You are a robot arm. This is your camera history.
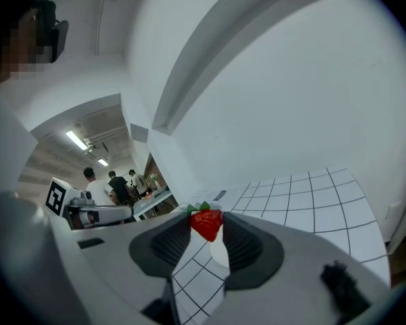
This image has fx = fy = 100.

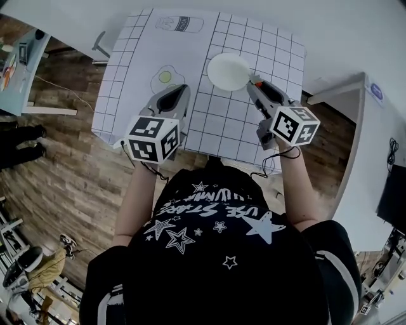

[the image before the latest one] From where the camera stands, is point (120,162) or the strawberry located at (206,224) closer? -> Point (120,162) and the strawberry located at (206,224) differ in depth, and the closer of them is the strawberry located at (206,224).
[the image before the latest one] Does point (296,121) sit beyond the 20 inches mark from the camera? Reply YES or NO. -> NO.
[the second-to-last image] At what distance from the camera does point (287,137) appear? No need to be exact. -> Seen from the camera, point (287,137) lies at a depth of 14 inches.
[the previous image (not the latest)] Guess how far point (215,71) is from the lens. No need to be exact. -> The distance between the lens and point (215,71) is 17 inches.
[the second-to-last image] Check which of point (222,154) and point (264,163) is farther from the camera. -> Of point (222,154) and point (264,163), the one with the larger depth is point (222,154).
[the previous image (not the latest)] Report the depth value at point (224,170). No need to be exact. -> The distance from the camera to point (224,170) is 28 inches.
